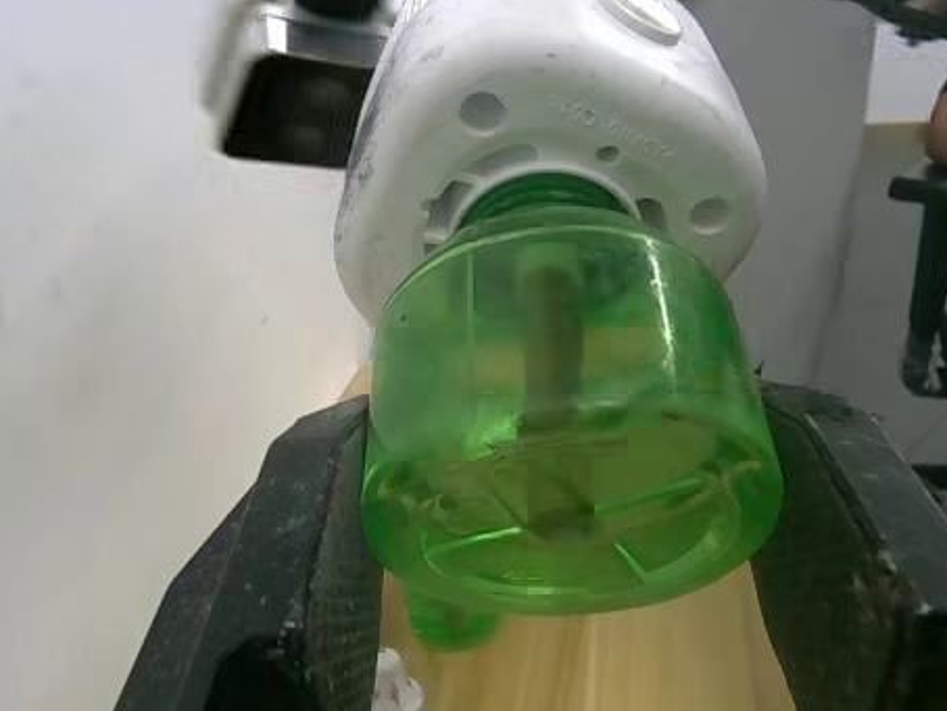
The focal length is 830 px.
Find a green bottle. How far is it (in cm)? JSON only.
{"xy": [566, 434], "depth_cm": 7.5}
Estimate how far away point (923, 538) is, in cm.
6.5
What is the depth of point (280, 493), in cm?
7.6
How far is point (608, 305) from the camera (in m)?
0.081
